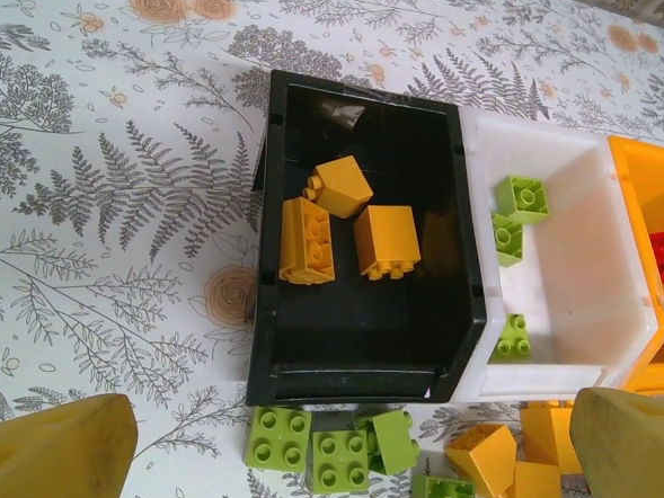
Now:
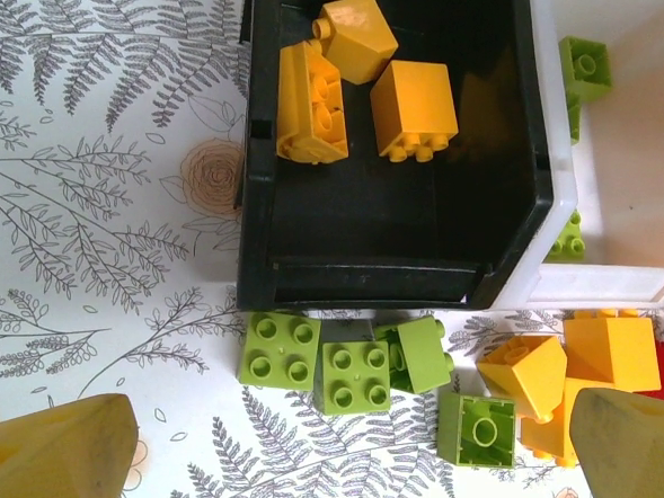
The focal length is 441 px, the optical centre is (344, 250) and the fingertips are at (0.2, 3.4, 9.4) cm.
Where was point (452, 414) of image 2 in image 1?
[421, 494]
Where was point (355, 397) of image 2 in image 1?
[339, 477]
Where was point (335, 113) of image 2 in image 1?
[324, 245]
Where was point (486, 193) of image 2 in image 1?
[441, 309]
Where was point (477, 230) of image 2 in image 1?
[435, 338]
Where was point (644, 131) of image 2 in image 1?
[574, 251]
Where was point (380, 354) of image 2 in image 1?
[359, 441]
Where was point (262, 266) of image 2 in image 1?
[265, 372]
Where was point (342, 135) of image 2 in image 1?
[329, 263]
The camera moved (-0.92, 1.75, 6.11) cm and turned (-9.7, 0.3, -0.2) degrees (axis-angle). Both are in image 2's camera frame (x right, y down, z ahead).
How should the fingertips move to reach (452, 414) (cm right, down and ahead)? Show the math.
In image 1: (421, 494)
Lens distortion: small
With the camera's turn undone = (421, 494) rotated by (9.7, -0.3, 0.2) degrees = (412, 404)
Shift in x = 412 - 452 = -40 px
Pixels from centre = 412 - 344 = 68 px
Depth = (focal length × move right - pixels from centre × move ahead) / shift = (441 × (-0.92) - 68 × 6.11) / (-40) = (-405.72 - 415.48) / (-40) = -821.2 / (-40) = 20.5 cm
Right of the camera = (x - centre x) × depth / focal length = (452 - 344) × 20.5 / 441 = 5.0 cm
Down from the camera = (y - centre y) × depth / focal length = (414 - 250) × 20.5 / 441 = 7.6 cm
Offset = (right, down, depth) - fingertips = (5.0, 7.6, 20.5) - (0.2, 3.4, 9.4) = (4.8, 4.2, 11.1) cm
Between the fingers? no
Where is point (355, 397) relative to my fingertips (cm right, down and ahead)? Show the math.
In image 1: (339, 477)
Lens distortion: small
With the camera's turn undone = (339, 477) rotated by (9.7, -0.3, 0.2) degrees = (336, 389)
Shift in x = 336 - 355 = -19 px
Pixels from centre = 336 - 344 = -8 px
Depth = (focal length × move right - pixels from centre × move ahead) / shift = (441 × (-0.92) - (-8) × 6.11) / (-19) = (-405.72 - (-48.88)) / (-19) = -356.84 / (-19) = 18.8 cm
Right of the camera = (x - centre x) × depth / focal length = (355 - 344) × 18.8 / 441 = 0.5 cm
Down from the camera = (y - centre y) × depth / focal length = (397 - 250) × 18.8 / 441 = 6.3 cm
Offset = (right, down, depth) - fingertips = (0.5, 6.3, 18.8) - (0.2, 3.4, 9.4) = (0.3, 2.9, 9.4) cm
Between the fingers? no
